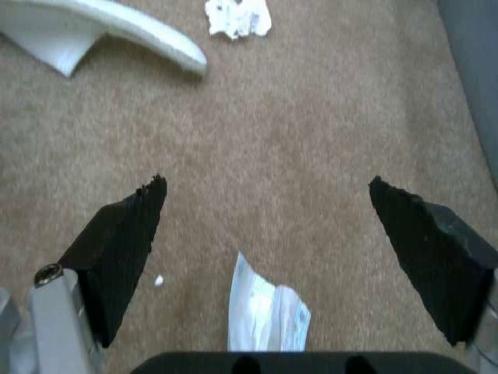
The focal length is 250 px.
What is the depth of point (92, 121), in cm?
25.4
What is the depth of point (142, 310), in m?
0.187
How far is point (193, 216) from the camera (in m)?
0.231
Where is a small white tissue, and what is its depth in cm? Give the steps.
Pixel: (248, 17)
Edge pixels: (208, 19), (271, 19)
Span in pixels = 271 - 208 = 63 px
True span ≈ 10.2 cm
Depth = focal length · true span / span in pixels = 250 · 10.2 / 63 = 40.5 cm
